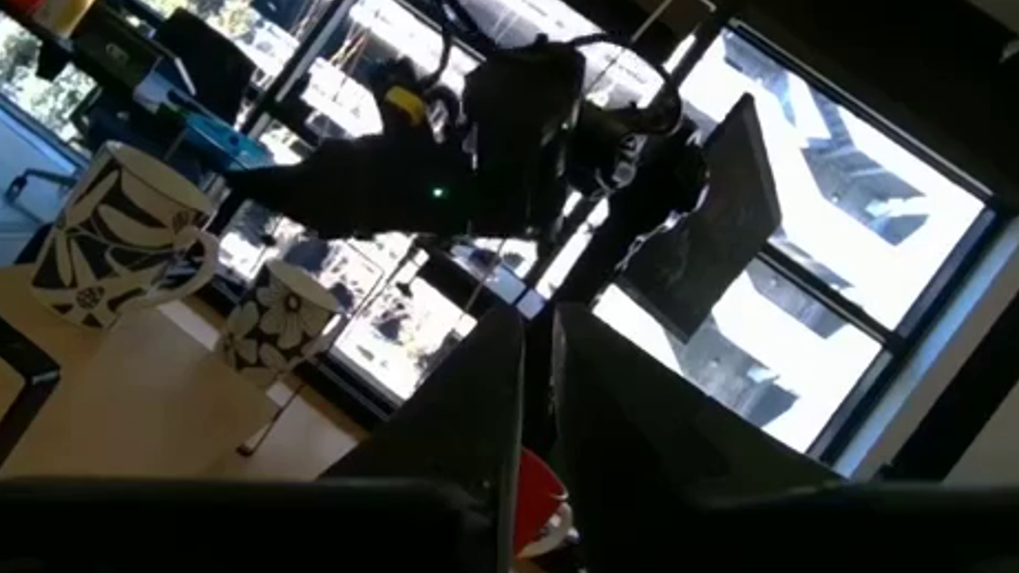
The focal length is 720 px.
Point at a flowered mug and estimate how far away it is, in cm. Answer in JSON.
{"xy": [129, 228], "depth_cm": 47.2}
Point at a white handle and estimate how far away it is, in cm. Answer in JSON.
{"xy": [555, 538], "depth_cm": 74.5}
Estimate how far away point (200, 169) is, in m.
2.103
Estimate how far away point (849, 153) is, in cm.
313.2
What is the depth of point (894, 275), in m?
3.142
